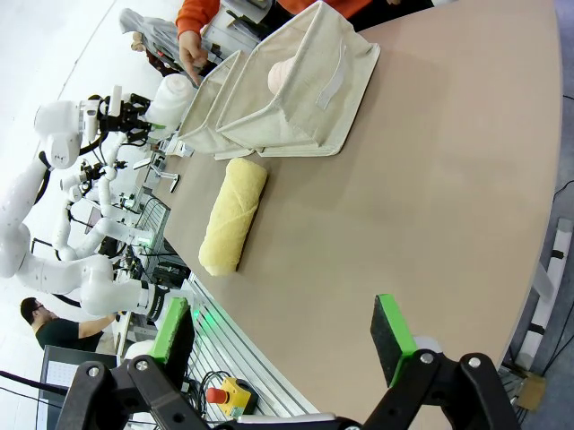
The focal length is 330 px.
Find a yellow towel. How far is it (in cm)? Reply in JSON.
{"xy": [236, 205], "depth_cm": 59.0}
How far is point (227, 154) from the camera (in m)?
0.847
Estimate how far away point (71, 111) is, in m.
0.630
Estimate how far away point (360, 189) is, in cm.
41.8
